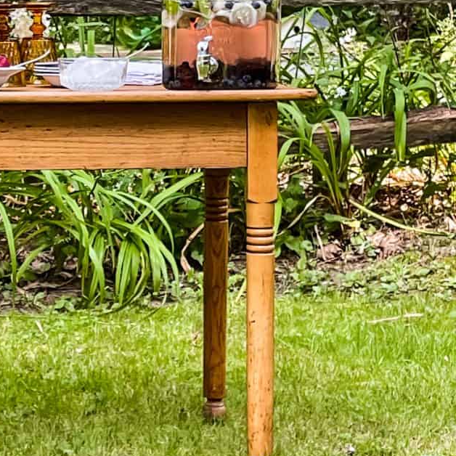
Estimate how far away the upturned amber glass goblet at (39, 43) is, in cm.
540.6
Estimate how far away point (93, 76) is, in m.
4.703
